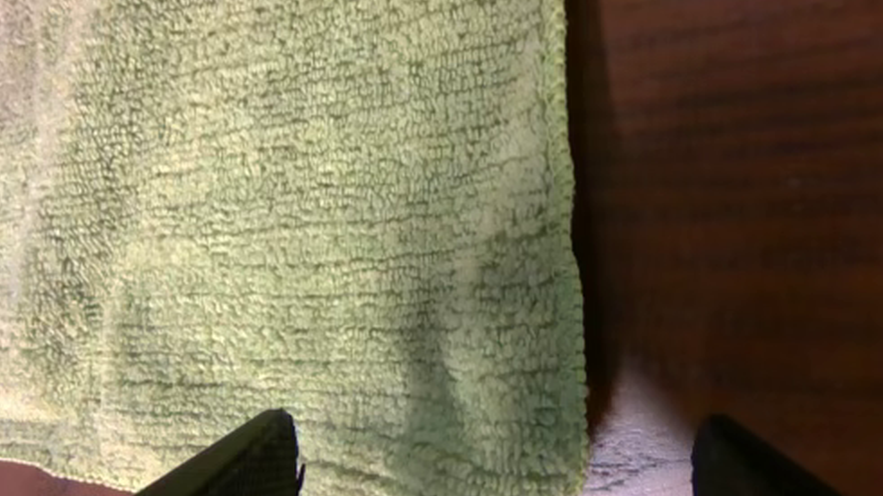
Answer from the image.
Robot: what's my move to the cloth seen at (281,193) in my own frame, on all axes?
Answer:
left 4.7 cm, then up 2.8 cm, then forward 5.0 cm
